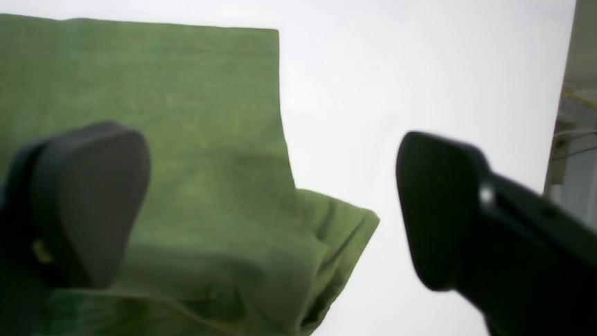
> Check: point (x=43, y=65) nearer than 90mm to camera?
no
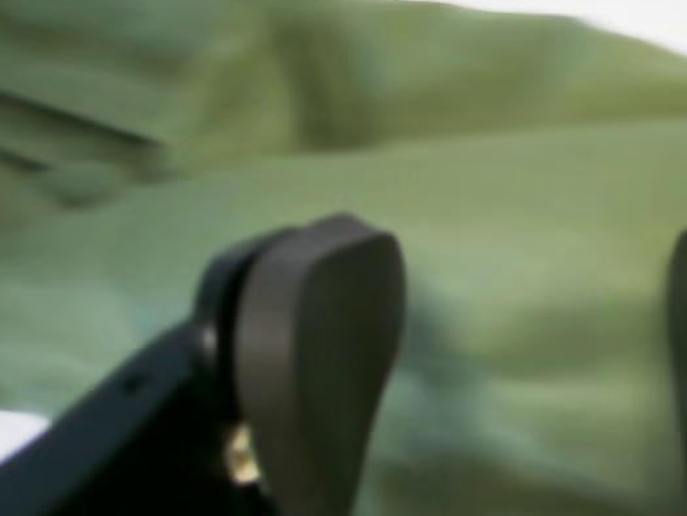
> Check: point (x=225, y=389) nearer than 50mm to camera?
no
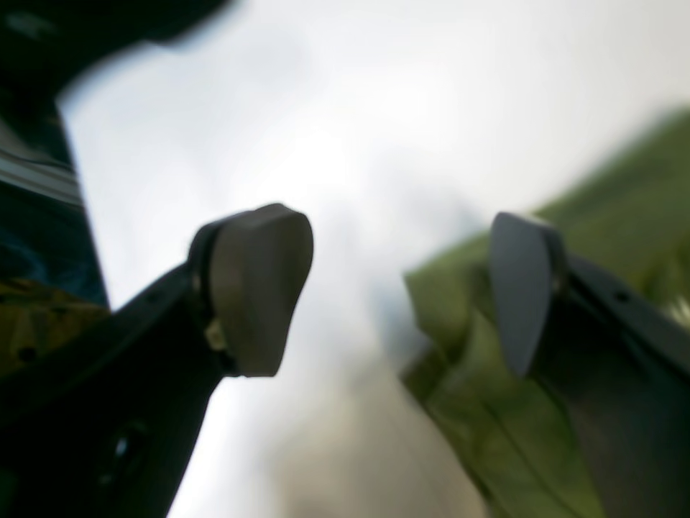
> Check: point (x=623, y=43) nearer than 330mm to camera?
yes
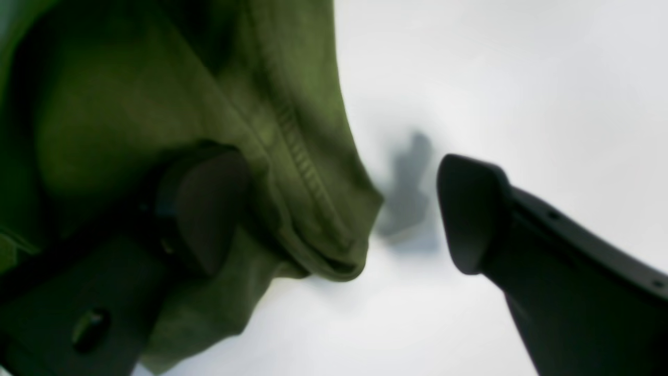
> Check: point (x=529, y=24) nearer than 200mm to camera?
yes
